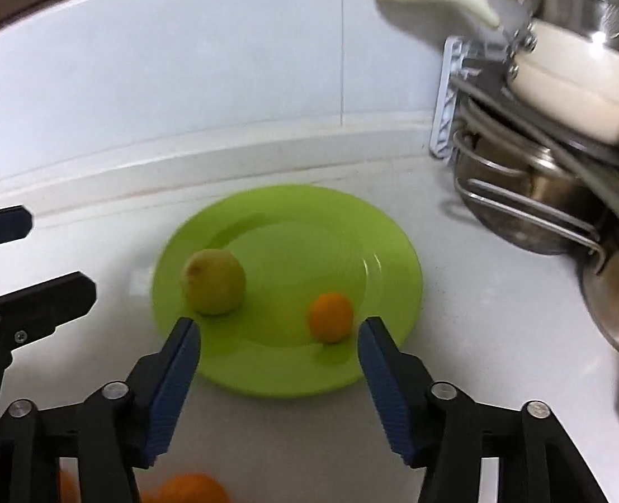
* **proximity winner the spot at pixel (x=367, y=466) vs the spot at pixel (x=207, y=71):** the spot at pixel (x=367, y=466)
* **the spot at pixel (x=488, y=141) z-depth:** 28.2 centimeters
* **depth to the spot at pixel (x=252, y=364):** 22.2 centimeters
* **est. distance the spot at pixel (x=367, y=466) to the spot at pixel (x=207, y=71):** 37.3 centimeters
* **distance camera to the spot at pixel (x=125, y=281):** 28.3 centimeters
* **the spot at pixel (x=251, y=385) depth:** 20.7 centimeters
